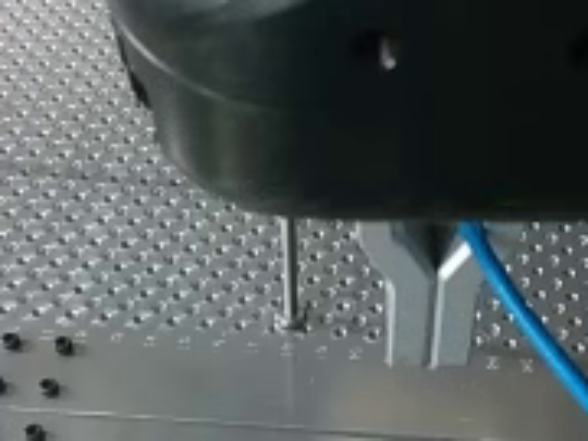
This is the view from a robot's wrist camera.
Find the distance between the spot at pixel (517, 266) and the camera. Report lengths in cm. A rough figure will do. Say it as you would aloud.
sixty-two centimetres
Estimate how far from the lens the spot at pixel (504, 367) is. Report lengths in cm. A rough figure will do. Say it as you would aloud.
fifty-six centimetres
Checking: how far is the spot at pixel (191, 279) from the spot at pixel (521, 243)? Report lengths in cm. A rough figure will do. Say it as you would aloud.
twenty-one centimetres
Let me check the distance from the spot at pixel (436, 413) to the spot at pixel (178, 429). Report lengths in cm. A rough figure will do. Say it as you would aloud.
fourteen centimetres
